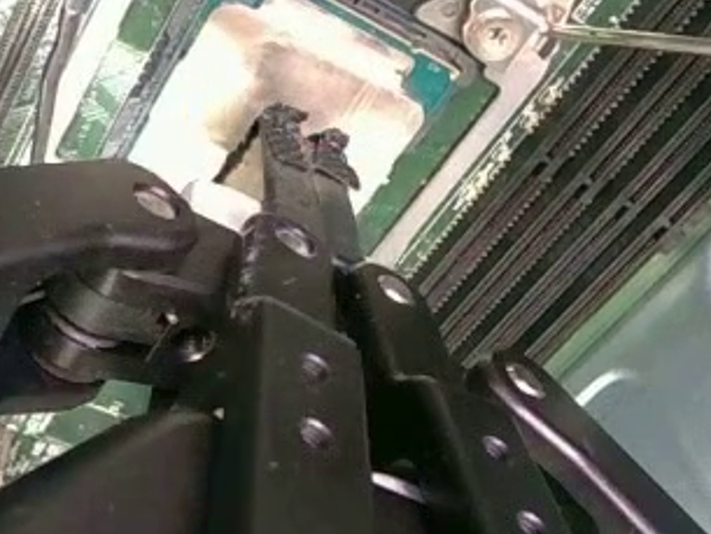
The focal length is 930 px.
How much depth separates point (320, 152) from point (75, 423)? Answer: 5.5 centimeters
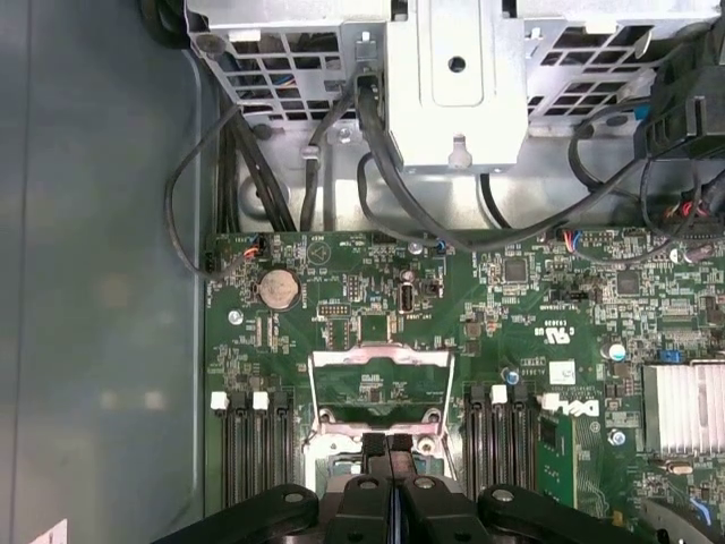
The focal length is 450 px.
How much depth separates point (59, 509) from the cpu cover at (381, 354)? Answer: 5.7 centimeters
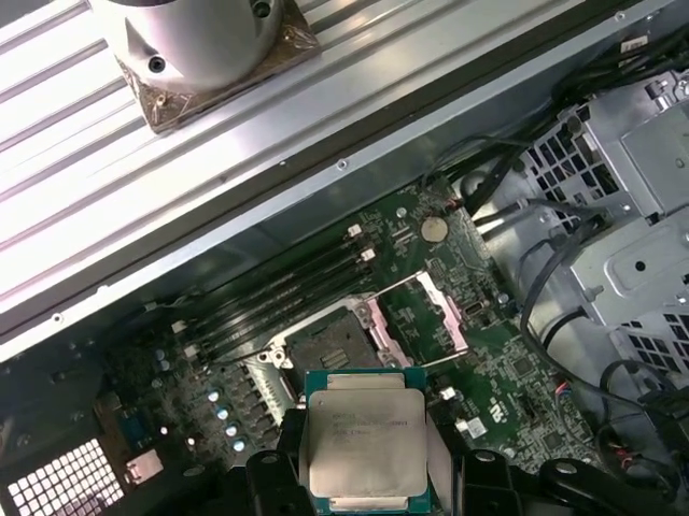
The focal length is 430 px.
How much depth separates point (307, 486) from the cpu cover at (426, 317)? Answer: 17.5 centimeters
